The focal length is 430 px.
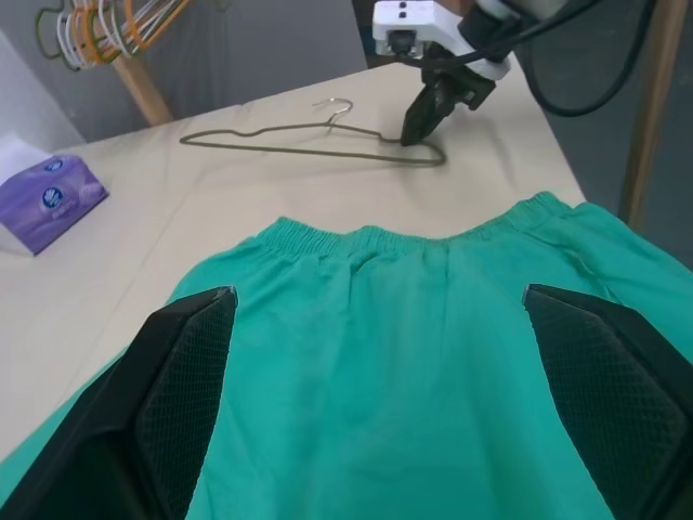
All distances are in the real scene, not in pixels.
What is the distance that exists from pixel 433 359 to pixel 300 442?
3.01 inches

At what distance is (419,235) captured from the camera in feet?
1.013

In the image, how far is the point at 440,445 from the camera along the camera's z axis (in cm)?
18.3

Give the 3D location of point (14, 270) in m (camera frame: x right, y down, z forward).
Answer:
(-0.382, 0.008, 0.481)

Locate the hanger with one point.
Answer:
[304, 152]

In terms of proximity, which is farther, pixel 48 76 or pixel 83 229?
pixel 48 76

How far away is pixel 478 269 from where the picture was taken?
0.239 meters

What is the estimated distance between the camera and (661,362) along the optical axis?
64 millimetres

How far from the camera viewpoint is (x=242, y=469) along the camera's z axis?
0.204 m

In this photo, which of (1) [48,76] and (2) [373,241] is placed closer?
(2) [373,241]

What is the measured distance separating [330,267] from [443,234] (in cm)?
8.4

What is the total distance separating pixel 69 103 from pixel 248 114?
438 millimetres

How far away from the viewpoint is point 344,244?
0.300 m

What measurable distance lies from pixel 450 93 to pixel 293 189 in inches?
6.50

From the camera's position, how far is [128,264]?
40.9 centimetres

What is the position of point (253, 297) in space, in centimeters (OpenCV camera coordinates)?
(-6.4, 2.3, 29.0)

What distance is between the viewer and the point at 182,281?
1.084 ft

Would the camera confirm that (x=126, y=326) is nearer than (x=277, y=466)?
No
